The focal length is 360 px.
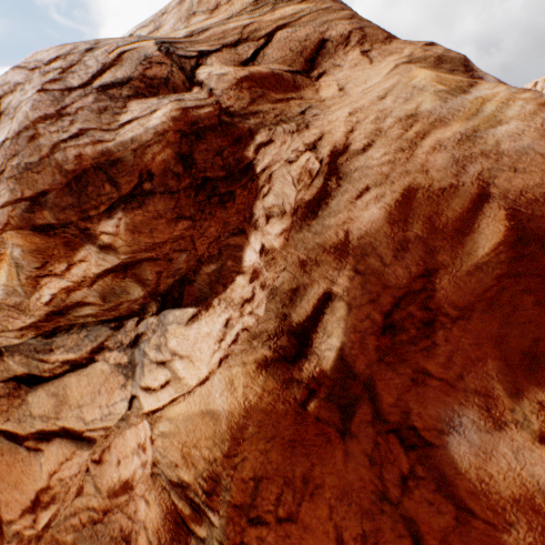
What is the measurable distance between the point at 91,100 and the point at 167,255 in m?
5.56

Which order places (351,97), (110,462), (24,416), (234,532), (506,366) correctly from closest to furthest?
1. (234,532)
2. (506,366)
3. (110,462)
4. (24,416)
5. (351,97)

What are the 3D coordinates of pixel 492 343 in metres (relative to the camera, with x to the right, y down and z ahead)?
(4.18, 1.35, 6.73)

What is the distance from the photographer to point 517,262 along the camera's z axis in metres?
6.47

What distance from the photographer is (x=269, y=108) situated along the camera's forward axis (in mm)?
9941

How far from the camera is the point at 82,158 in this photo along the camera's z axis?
9.61 meters

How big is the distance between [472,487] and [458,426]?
1.04 meters

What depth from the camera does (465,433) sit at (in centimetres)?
659

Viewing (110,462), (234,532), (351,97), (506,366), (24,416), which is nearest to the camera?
(234,532)

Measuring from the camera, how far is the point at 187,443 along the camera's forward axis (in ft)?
22.0

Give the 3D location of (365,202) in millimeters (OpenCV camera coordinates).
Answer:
(1956, -1463, 7421)

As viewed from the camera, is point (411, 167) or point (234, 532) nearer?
point (234, 532)

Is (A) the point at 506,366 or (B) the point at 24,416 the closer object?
(A) the point at 506,366

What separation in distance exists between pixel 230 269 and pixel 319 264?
2.30 m

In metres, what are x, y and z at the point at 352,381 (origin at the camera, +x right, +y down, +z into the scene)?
(1.59, 2.17, 7.07)

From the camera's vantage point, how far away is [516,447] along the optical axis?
635 cm

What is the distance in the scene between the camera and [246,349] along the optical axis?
7.39 m

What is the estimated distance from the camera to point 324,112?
31.8 ft

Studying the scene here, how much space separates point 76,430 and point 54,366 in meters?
1.72

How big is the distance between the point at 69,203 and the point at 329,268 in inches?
304

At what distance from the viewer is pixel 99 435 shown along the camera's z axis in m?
7.73

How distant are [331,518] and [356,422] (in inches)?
66.2
